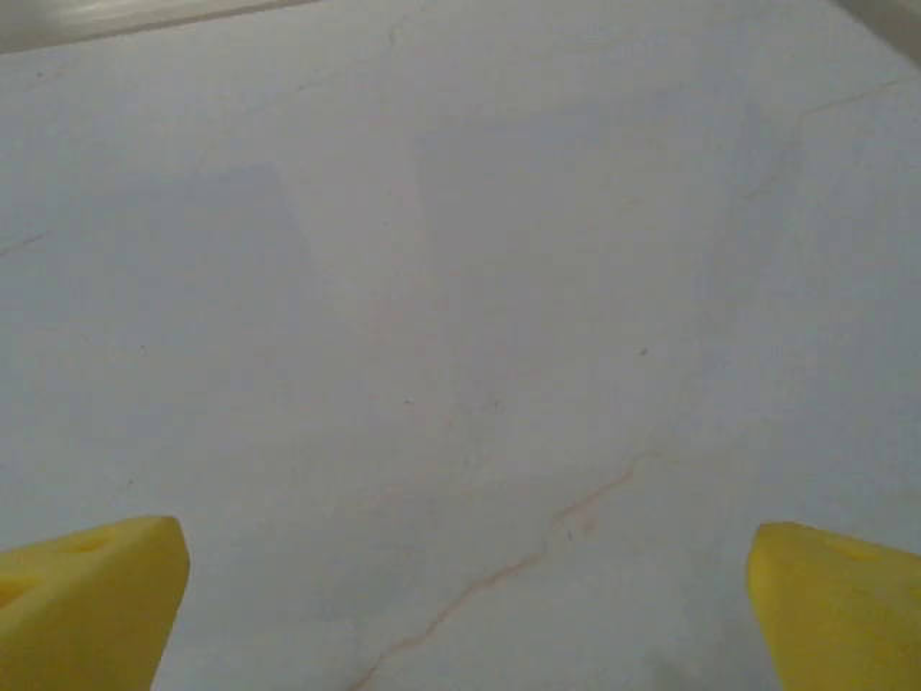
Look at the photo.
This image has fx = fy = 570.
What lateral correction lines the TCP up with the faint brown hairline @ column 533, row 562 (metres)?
Right by 0.018 metres.
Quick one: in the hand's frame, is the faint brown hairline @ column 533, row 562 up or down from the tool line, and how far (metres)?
Down by 0.043 metres.
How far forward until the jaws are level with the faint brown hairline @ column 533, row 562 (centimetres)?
3.6 centimetres.
